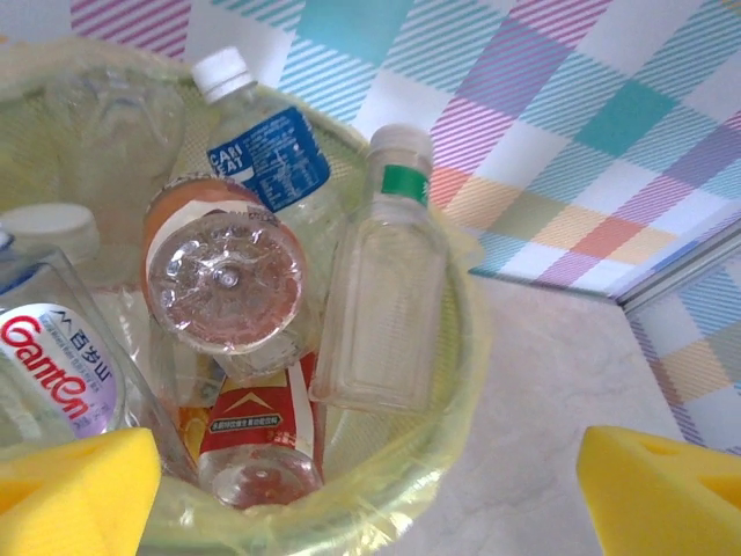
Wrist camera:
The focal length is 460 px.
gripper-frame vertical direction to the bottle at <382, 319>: down
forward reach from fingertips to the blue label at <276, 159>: 0.19 metres
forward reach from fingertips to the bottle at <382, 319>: 0.12 metres
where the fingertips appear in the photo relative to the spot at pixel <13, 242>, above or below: below
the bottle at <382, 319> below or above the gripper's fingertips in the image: above
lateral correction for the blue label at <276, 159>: left
